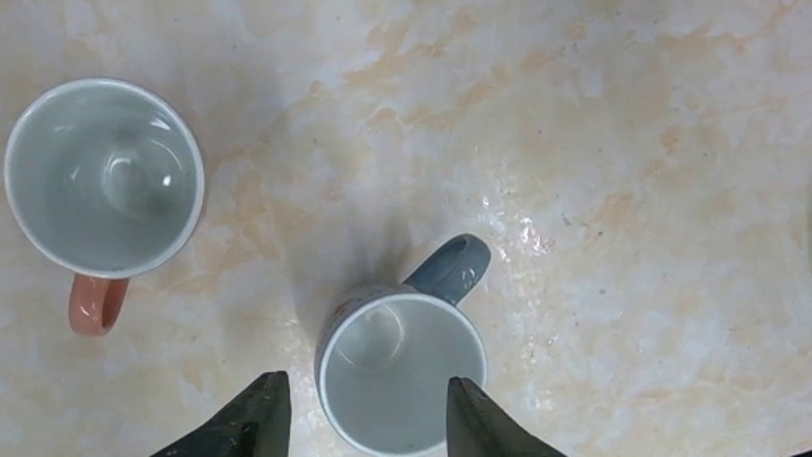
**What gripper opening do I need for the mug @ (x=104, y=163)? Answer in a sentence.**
That'd be about 67 millimeters.

